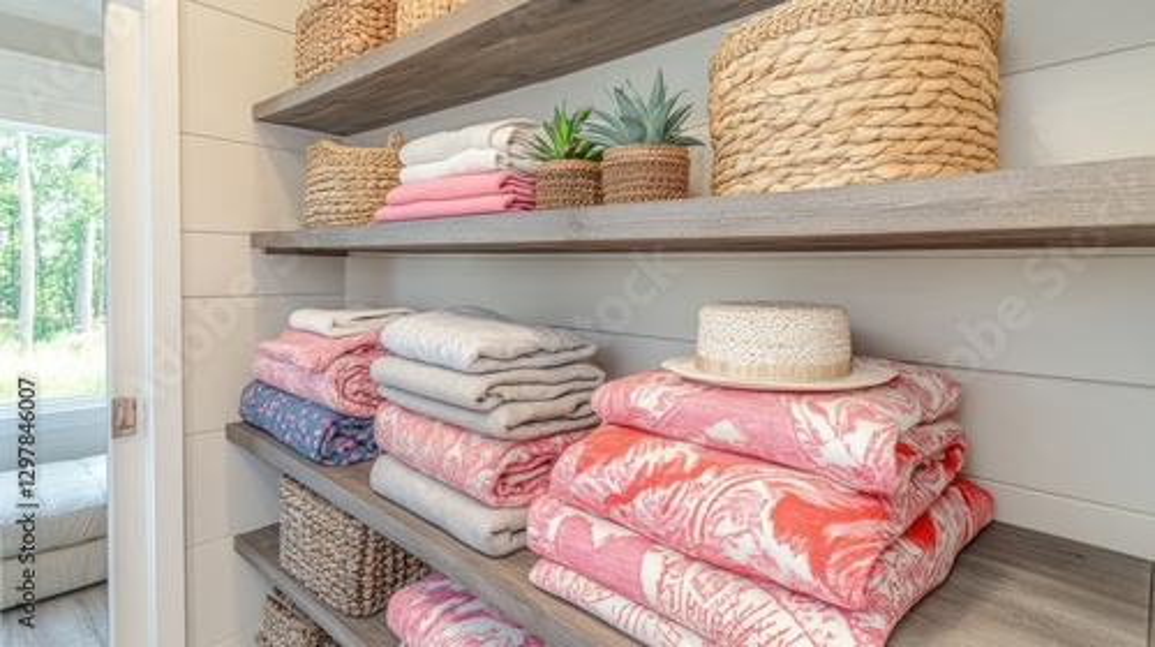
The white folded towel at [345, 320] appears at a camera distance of 55.8 in.
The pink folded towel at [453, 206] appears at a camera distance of 43.8 in.
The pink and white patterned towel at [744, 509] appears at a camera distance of 28.4 in.
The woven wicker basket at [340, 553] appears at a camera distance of 51.1 in.
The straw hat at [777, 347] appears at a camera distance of 31.2 in.
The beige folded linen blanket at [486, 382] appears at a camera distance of 40.2 in.
